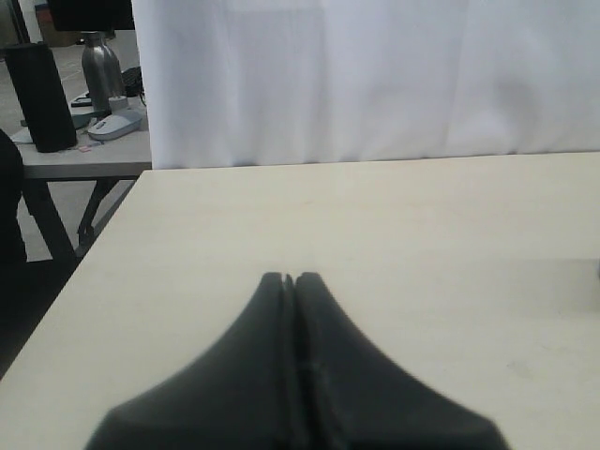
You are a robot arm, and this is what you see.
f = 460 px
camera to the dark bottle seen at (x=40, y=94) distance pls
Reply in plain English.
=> The camera sees the dark bottle seen at (x=40, y=94) at a depth of 0.729 m.
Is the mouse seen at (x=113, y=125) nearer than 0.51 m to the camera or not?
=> No.
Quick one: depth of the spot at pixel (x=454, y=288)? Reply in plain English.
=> From the look of it, the spot at pixel (x=454, y=288) is 0.425 m from the camera.
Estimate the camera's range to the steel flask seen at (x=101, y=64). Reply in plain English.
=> In this image, the depth of the steel flask seen at (x=101, y=64) is roughly 0.892 m.
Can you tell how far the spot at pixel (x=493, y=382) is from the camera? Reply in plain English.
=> The depth of the spot at pixel (x=493, y=382) is 0.332 m.
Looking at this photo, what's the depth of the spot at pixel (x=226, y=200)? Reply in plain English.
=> Seen from the camera, the spot at pixel (x=226, y=200) lies at a depth of 0.593 m.
